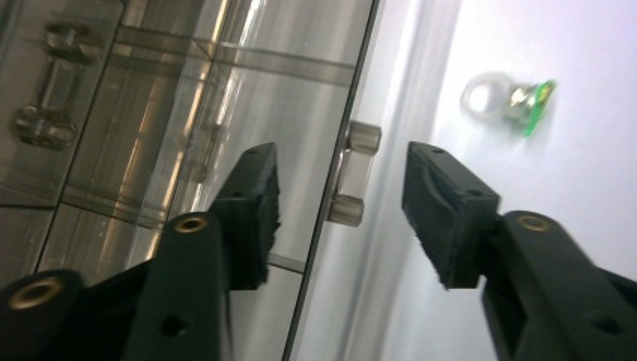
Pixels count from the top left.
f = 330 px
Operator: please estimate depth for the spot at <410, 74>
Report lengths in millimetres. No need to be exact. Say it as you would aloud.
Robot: one hundred fifty-seven millimetres
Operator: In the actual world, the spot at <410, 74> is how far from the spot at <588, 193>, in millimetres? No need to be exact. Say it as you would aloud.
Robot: ninety-one millimetres
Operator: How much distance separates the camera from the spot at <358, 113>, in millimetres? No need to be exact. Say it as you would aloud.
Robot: one hundred sixty millimetres
